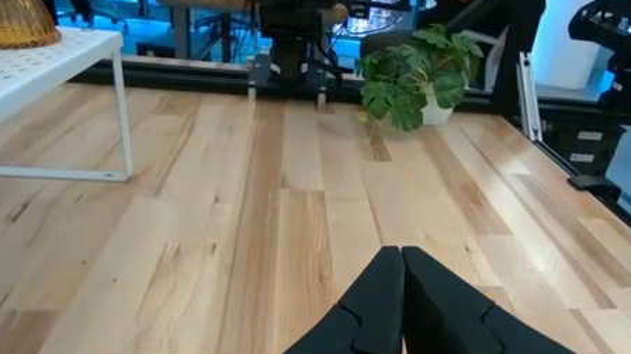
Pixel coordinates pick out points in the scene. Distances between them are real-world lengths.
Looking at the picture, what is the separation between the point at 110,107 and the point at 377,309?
667 mm

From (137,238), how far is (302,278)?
14.6cm

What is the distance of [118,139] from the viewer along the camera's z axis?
0.566m

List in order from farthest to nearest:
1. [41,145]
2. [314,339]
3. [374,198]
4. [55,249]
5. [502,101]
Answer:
[502,101], [41,145], [374,198], [55,249], [314,339]

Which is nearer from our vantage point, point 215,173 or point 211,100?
point 215,173

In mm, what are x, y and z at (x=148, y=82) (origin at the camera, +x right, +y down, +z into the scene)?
(-263, -150, 756)

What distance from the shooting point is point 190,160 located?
1.742ft

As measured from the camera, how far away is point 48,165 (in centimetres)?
49.8

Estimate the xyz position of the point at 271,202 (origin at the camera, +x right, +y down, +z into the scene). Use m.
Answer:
(-0.042, 0.026, 0.460)

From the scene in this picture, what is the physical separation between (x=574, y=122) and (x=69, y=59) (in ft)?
2.616

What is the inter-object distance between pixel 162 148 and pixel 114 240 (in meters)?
0.189

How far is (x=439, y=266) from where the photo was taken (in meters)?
0.091

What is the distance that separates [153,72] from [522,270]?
646 mm

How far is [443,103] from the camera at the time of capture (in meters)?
0.610

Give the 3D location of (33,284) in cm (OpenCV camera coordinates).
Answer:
(-19.7, 7.6, 33.6)

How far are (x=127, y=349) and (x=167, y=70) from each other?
0.583m

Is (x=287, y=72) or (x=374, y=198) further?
(x=287, y=72)

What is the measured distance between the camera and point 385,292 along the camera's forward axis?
77 mm

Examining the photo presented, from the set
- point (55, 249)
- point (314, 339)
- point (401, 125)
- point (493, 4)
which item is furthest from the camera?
point (493, 4)

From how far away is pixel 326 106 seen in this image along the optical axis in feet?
2.472

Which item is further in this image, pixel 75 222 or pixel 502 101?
pixel 502 101

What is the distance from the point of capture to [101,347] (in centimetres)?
28.9

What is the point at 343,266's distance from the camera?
376mm
